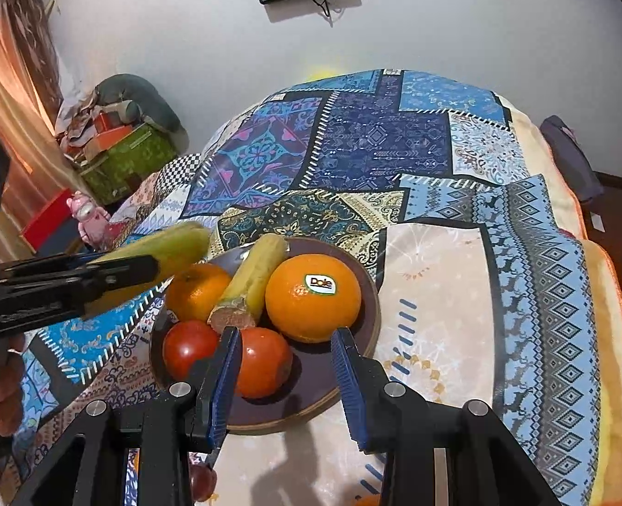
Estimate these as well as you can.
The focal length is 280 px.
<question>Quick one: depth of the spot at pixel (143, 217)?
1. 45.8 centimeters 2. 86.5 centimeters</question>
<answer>2</answer>
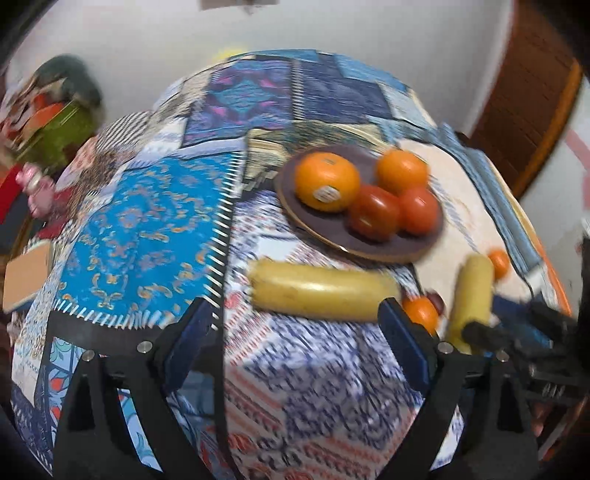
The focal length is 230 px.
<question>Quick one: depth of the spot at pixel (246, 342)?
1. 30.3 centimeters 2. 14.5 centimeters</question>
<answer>2</answer>
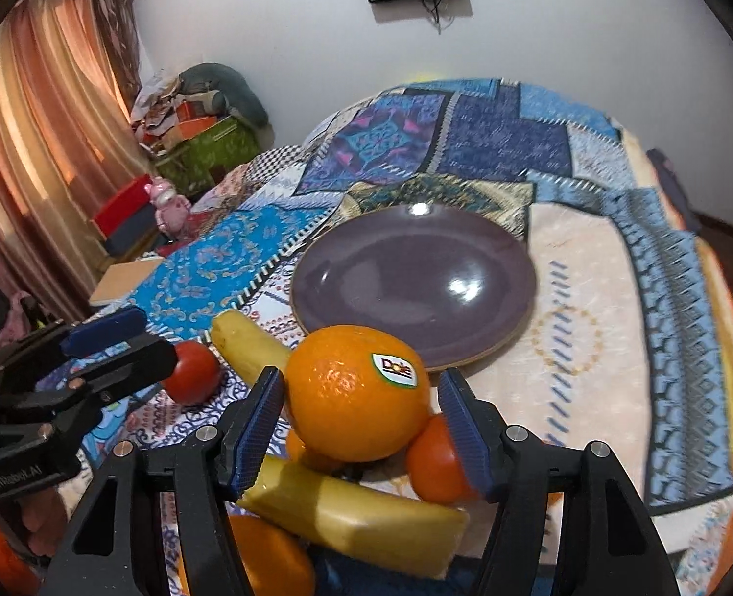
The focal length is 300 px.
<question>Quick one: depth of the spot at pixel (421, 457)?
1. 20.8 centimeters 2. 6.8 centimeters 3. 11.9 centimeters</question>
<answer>3</answer>
